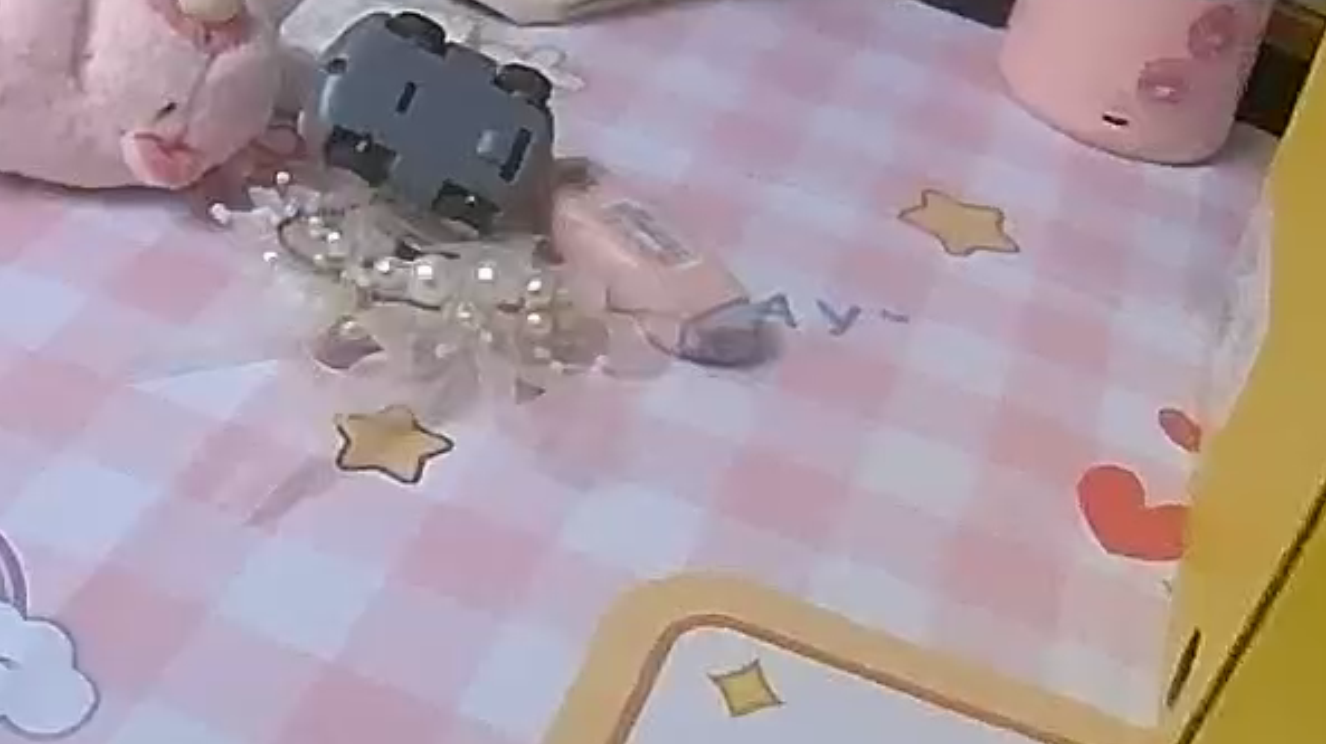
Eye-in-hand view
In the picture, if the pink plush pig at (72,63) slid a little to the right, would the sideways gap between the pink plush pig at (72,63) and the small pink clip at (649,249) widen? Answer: No.
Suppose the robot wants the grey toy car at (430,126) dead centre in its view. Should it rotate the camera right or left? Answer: Left.
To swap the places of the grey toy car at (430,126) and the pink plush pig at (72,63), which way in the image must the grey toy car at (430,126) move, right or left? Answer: Left.
